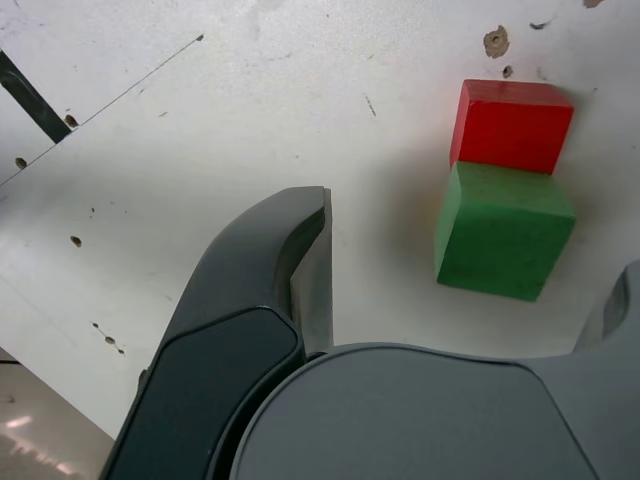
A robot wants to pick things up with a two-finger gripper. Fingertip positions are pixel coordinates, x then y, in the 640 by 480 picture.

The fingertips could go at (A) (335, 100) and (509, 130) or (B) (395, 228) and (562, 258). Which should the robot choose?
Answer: B

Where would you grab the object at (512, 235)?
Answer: [[424, 173], [583, 201]]

